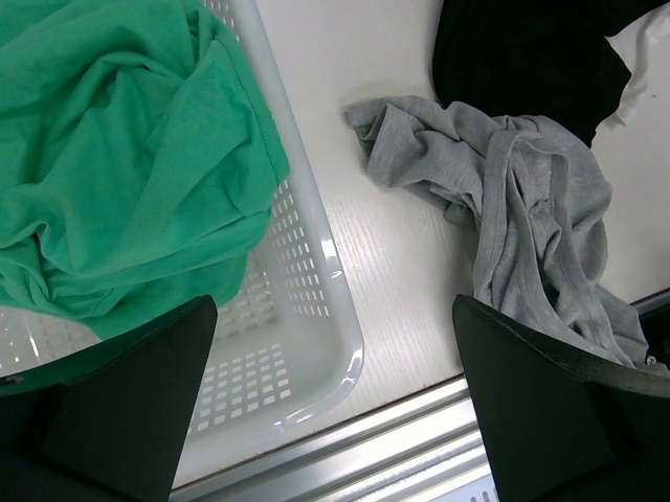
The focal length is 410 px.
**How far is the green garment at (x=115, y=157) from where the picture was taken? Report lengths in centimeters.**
~22.4cm

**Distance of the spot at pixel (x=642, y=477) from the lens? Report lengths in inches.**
~2.4in

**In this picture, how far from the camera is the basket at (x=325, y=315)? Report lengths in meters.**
~0.257m

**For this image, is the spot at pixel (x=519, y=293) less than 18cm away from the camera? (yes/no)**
no

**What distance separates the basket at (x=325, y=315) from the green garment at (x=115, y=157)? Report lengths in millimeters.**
~150mm

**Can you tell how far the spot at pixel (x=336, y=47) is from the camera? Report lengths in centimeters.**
~35.1cm

